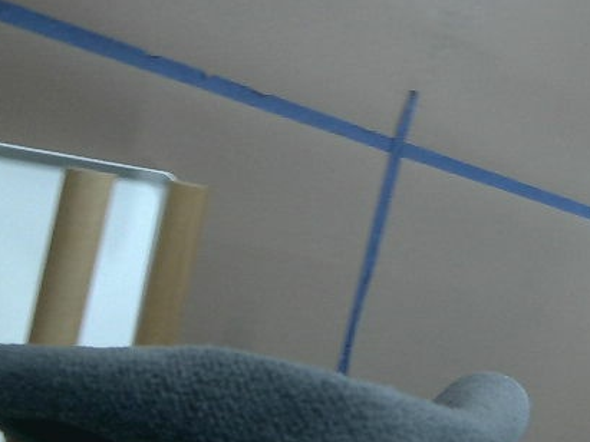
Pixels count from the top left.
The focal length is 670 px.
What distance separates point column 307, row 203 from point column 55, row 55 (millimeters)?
158 mm.

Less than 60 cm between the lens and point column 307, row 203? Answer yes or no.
Yes.

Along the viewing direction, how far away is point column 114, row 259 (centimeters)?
34.7 cm.

